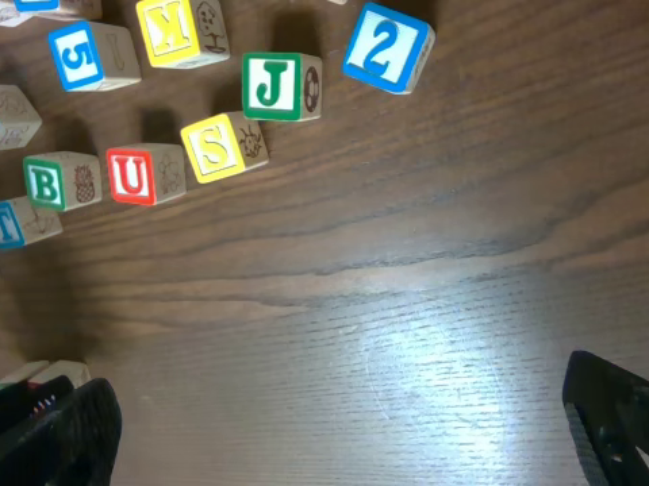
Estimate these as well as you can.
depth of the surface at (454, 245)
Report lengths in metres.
0.230 metres.
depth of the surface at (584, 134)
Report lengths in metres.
0.196 metres.
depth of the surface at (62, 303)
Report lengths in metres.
0.338 metres.
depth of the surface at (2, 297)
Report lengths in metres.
0.360 metres.
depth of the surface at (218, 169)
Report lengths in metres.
0.225 metres.
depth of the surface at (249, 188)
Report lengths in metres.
0.257 metres.
